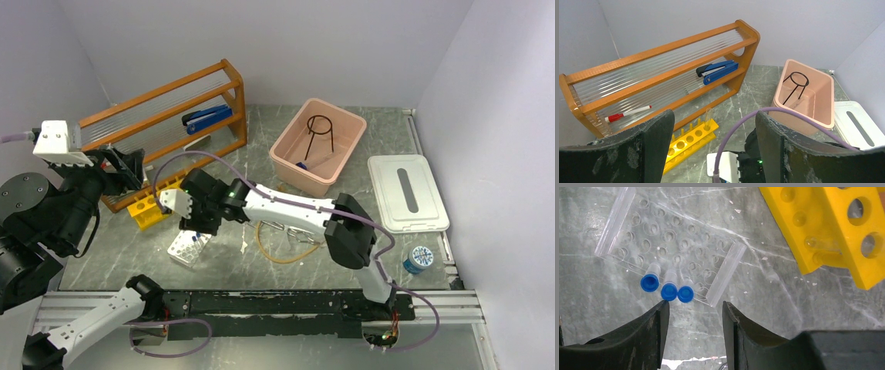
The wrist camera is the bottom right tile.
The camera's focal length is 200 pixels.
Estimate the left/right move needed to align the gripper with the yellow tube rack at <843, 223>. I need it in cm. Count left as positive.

-11.5

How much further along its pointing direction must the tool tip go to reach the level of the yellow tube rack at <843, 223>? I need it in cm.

5.1

